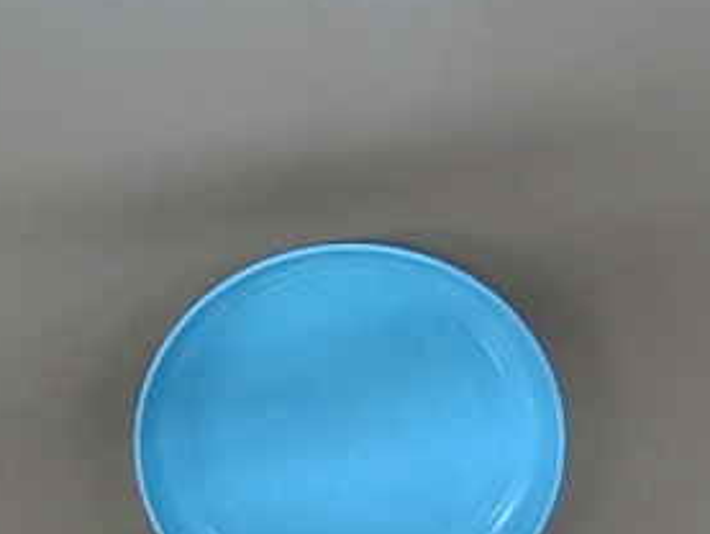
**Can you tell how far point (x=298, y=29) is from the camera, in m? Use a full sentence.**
Relative to the camera, point (x=298, y=29) sits at a depth of 0.43 m.

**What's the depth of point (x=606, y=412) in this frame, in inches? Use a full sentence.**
Measured from the camera, point (x=606, y=412) is 19 in away.

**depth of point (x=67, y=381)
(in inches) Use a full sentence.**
Point (x=67, y=381) sits 18 in from the camera.

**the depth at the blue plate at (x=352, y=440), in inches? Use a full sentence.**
Relative to the camera, the blue plate at (x=352, y=440) sits at a depth of 19 in.

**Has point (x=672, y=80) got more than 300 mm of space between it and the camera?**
yes

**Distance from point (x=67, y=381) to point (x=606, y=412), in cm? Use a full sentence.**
distance from point (x=606, y=412) to point (x=67, y=381) is roughly 26 cm

